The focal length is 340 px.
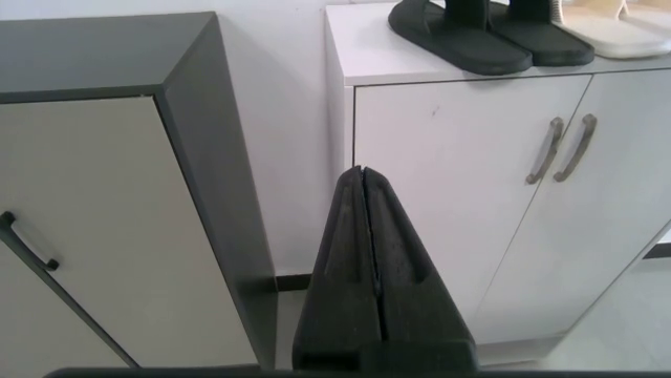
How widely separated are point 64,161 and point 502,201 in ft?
1.688

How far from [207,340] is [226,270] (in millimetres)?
219

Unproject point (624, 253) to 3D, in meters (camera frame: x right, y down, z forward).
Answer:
(0.470, 0.097, 0.550)

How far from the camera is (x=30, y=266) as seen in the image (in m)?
0.465

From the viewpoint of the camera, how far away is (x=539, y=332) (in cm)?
75.4

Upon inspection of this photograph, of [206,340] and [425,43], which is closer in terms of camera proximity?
[425,43]

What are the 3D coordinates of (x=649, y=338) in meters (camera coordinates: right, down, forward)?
(0.801, 0.369, 0.865)

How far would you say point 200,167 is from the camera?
1.364ft

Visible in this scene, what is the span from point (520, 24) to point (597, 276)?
490 mm

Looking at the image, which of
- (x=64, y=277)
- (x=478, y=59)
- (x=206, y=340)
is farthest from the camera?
(x=206, y=340)

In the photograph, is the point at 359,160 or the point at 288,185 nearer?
the point at 359,160

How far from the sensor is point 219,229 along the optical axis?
18.57 inches

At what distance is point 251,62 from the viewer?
568 millimetres

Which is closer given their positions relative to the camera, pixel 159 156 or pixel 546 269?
pixel 159 156

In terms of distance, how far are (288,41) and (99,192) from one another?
35.2cm

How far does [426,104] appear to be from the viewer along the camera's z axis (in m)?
0.338

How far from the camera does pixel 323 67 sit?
22.91 inches

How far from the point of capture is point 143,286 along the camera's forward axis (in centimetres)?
51.0

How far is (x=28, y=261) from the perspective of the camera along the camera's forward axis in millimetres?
459

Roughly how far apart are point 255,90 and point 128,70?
267mm

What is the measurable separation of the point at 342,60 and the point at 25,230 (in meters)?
0.439

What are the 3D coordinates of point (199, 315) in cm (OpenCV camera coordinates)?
(-22.6, 20.4, 56.9)

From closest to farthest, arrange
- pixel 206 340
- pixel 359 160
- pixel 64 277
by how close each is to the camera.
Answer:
pixel 359 160
pixel 64 277
pixel 206 340
